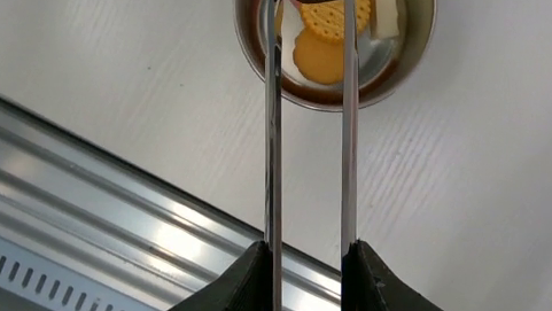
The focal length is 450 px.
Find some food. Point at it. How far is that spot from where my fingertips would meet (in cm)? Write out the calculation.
Where the fingertips would meet: pixel (308, 247), depth ~ 14.9 cm
Food: pixel (318, 59), depth ~ 30.2 cm
Forward = object depth - fingertip depth = 30.2 - 14.9 = 15.3 cm
Right of the fingertips ~ 0.3 cm
Down from the fingertips ~ -10.6 cm
Total distance = sqrt(forward**2 + right**2 + down**2) = sqrt(15.3**2 + 0.3**2 + (-10.6)**2) = 18.6 cm
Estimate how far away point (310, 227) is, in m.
0.354
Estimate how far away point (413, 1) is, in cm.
29.1
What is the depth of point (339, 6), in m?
0.290
